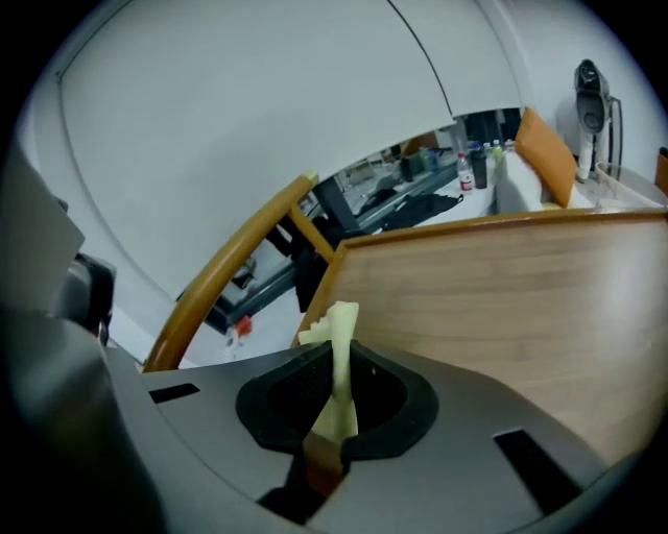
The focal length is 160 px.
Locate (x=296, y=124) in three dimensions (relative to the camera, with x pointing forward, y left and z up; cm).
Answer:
(42.5, 15.1, 48.8)

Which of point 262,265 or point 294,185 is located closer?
point 294,185

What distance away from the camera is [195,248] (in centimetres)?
48.2

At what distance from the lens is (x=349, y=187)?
3.976 metres

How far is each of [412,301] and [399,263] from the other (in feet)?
0.192

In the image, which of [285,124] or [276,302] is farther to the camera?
[276,302]

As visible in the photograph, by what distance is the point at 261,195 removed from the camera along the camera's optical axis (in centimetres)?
49.6

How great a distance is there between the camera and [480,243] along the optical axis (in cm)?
14.7

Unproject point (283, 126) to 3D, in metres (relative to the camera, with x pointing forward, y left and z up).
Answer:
(0.415, 0.195, 0.475)

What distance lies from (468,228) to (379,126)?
62.4cm

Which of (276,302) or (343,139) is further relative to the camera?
(276,302)

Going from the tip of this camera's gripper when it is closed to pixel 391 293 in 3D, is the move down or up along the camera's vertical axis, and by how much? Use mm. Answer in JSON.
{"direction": "up", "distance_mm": 22}

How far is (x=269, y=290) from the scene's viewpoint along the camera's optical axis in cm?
84.2

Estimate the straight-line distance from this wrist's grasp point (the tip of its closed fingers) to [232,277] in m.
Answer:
0.110

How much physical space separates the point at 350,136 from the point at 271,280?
0.847 m

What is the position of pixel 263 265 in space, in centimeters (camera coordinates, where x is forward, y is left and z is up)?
(269.3, 140.1, 1.2)

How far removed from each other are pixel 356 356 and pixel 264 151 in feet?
2.040

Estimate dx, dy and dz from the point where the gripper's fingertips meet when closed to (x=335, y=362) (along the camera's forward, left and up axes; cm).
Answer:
(-1.2, -0.4, -1.1)

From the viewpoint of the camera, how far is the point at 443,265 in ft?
0.523

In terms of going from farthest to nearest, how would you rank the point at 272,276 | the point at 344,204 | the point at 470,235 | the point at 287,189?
the point at 272,276
the point at 344,204
the point at 287,189
the point at 470,235

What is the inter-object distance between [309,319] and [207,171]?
0.601 metres

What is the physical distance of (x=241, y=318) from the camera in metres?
0.798

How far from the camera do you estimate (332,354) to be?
0.096 meters

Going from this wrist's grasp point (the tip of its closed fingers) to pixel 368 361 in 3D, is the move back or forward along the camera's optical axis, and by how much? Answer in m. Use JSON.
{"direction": "back", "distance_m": 0.029}

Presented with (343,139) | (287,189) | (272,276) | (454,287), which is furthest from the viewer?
(272,276)

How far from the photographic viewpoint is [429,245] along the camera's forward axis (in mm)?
186

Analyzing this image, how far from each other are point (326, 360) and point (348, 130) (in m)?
0.692
